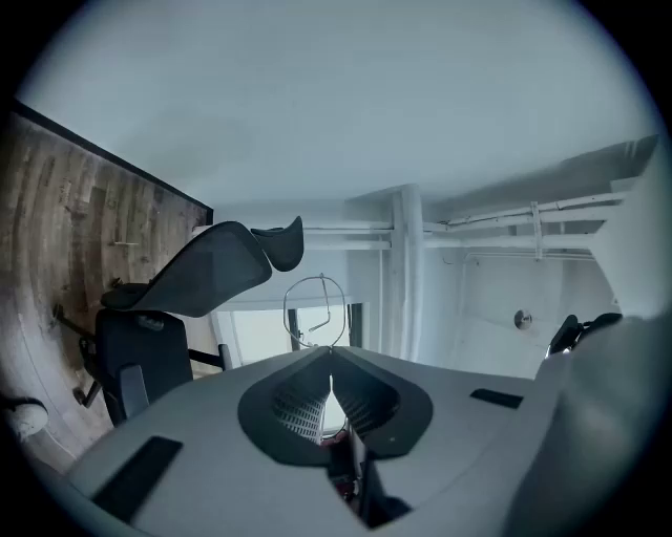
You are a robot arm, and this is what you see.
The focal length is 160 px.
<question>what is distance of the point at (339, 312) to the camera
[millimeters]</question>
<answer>1867 mm</answer>
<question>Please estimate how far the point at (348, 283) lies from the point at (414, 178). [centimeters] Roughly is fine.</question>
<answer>116 cm</answer>
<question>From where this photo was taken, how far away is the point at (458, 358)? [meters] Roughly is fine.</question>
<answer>1.79 m</answer>
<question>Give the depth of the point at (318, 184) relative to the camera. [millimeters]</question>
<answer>1204 mm</answer>
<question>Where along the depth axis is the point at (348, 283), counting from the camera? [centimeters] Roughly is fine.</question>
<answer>166 cm</answer>
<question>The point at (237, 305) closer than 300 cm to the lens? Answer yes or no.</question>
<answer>Yes</answer>
